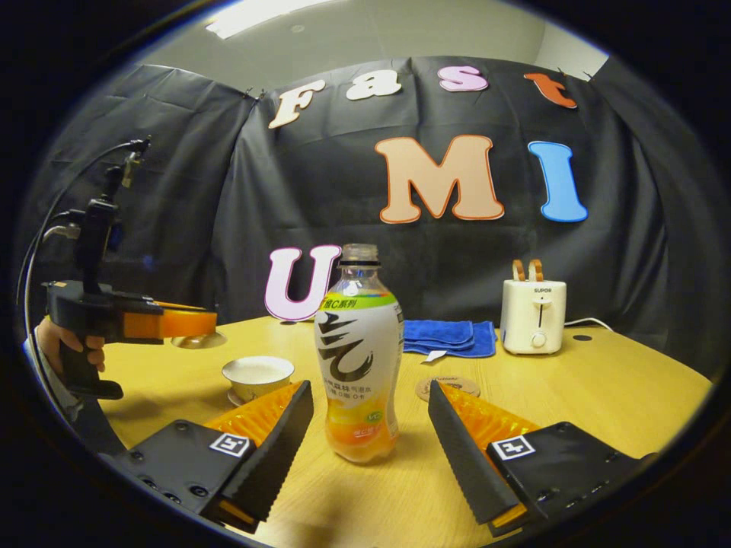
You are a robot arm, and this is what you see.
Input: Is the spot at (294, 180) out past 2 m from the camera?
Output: no
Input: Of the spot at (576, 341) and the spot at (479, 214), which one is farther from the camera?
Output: the spot at (479, 214)
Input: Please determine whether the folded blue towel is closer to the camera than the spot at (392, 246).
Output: yes
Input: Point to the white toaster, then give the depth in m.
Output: (533, 317), 0.380 m
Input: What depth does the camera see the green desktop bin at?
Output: not in this picture
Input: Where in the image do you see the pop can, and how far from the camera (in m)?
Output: not in view
